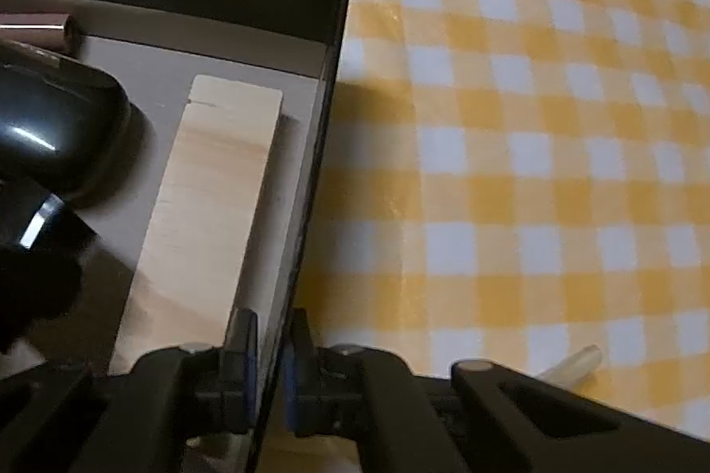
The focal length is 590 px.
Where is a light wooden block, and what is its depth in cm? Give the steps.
Location: (192, 253)
Edges: (150, 219), (247, 245)
Size in the image = sqrt((247 - 150)**2 + (245 - 219)**2) = 100 px
Actual size ~ 3.2 cm
Depth = focal length * actual size / size in the image = 590 * 3.2 / 100 = 18.9 cm
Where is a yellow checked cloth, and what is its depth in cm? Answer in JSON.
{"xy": [555, 164], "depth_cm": 22.0}
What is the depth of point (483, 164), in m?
0.22
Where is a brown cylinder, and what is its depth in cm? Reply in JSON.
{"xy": [47, 31], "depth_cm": 21.0}
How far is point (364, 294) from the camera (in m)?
0.20
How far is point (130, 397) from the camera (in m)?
0.09
